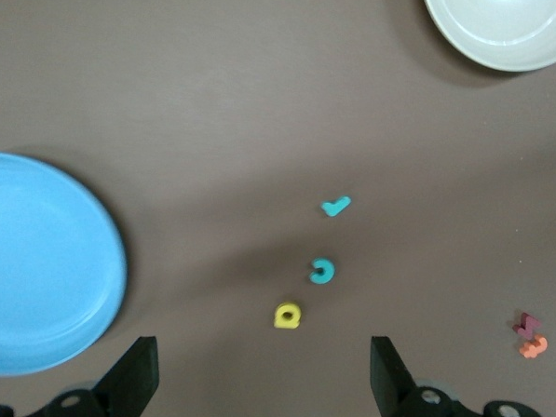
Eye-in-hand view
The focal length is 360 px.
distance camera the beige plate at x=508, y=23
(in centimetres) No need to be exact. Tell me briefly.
The beige plate at x=508, y=23 has a depth from the camera of 33 centimetres.
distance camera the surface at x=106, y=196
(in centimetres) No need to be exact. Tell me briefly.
The surface at x=106, y=196 has a depth from the camera of 33 centimetres.
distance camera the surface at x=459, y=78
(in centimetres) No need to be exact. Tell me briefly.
The surface at x=459, y=78 has a depth from the camera of 34 centimetres.
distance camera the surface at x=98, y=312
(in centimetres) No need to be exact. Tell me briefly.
The surface at x=98, y=312 has a depth from the camera of 34 centimetres.
